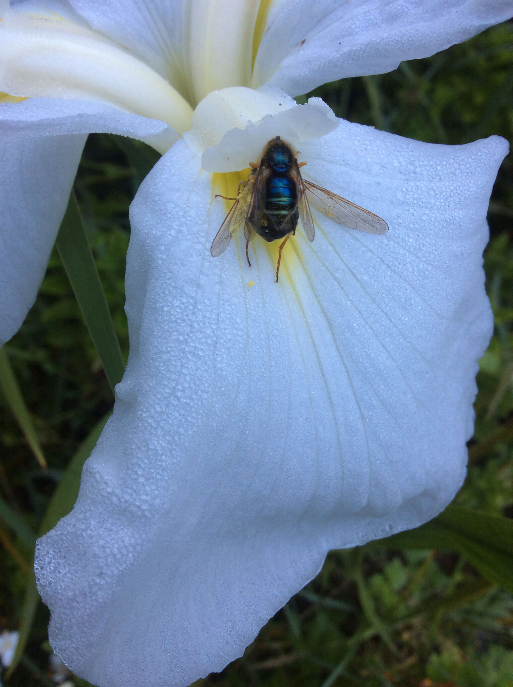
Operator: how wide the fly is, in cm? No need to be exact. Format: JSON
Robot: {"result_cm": 2}
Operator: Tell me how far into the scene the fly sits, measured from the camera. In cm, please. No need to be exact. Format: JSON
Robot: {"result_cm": 9}
